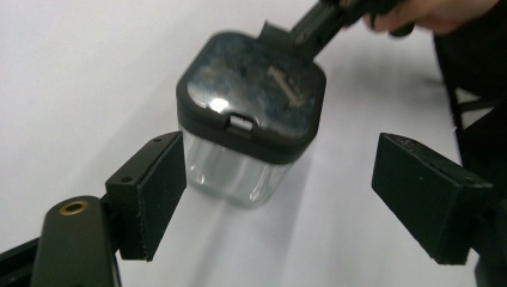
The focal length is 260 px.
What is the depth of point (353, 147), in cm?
24.3
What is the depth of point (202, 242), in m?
0.168
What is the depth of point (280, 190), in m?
0.201
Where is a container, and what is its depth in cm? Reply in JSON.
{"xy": [250, 87], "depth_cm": 13.8}
